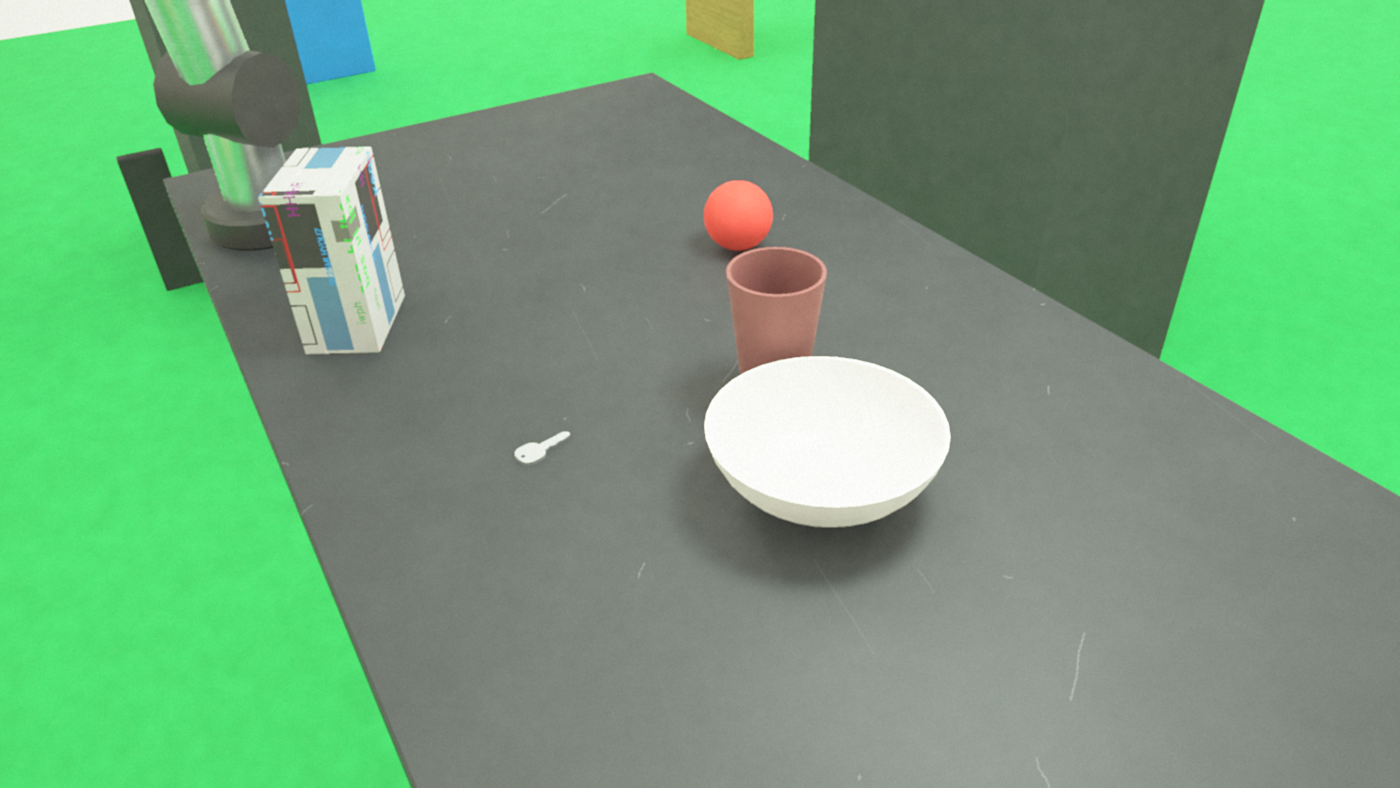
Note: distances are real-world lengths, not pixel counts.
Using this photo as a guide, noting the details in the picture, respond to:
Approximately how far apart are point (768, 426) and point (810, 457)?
0.04 metres

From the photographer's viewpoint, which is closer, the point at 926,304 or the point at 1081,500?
the point at 1081,500

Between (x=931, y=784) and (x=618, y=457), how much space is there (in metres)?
0.34

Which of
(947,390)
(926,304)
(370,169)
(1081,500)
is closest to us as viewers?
(1081,500)

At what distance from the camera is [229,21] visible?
985 millimetres

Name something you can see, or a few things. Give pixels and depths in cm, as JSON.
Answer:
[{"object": "ball", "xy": [738, 215], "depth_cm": 101.3}, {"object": "cup", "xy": [774, 315], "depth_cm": 78.1}]

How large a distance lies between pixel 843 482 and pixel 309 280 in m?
0.49

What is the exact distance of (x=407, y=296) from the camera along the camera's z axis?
3.282ft

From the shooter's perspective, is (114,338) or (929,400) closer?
(929,400)

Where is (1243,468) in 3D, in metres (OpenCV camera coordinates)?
(0.409, 0.056, 0.763)

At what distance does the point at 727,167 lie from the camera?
1234mm

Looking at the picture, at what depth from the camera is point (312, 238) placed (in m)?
0.85

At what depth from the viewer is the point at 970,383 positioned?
85.9 centimetres

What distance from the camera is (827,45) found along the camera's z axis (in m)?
2.03

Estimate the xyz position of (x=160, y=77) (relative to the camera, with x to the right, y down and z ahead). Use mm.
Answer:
(-541, -318, 1017)

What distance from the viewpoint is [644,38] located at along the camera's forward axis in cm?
404.3

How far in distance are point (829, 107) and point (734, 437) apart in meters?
1.48

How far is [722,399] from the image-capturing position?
761mm
